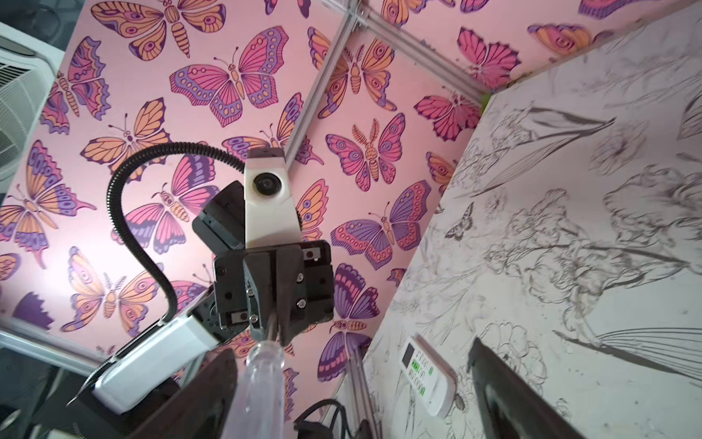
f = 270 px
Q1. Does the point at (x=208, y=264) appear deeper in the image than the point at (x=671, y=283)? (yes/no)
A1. Yes.

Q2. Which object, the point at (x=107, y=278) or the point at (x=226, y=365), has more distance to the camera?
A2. point at (x=107, y=278)

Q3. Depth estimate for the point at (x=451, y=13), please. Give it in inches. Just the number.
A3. 20.4

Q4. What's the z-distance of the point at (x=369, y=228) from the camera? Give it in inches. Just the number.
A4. 28.5

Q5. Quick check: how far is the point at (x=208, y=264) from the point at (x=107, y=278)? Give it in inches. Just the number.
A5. 9.6

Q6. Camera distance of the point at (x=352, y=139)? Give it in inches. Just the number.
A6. 27.0

